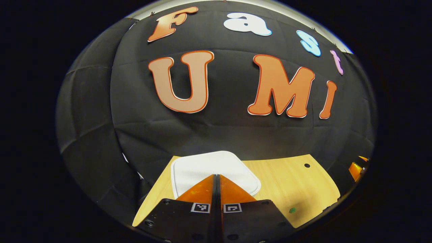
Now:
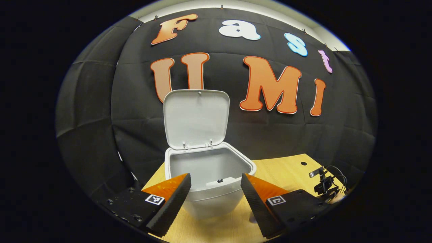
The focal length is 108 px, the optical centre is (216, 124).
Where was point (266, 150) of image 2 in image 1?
[272, 152]
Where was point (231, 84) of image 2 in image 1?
[239, 86]
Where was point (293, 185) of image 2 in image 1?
[293, 189]
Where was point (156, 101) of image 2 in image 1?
[158, 103]
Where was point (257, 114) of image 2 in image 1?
[265, 119]
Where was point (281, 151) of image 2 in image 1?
[286, 153]
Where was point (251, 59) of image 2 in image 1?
[262, 58]
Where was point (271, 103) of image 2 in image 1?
[281, 107]
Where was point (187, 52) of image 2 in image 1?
[188, 50]
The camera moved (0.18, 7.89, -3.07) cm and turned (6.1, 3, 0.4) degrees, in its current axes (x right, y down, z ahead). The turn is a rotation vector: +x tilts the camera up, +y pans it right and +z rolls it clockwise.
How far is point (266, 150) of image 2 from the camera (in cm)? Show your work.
Same point in image 1: (272, 152)
Lens distortion: too large to triangulate
Depth by eye: about 65.4 cm
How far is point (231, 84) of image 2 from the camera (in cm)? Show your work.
Same point in image 1: (239, 86)
Lens distortion: too large to triangulate
Depth by eye: about 47.5 cm
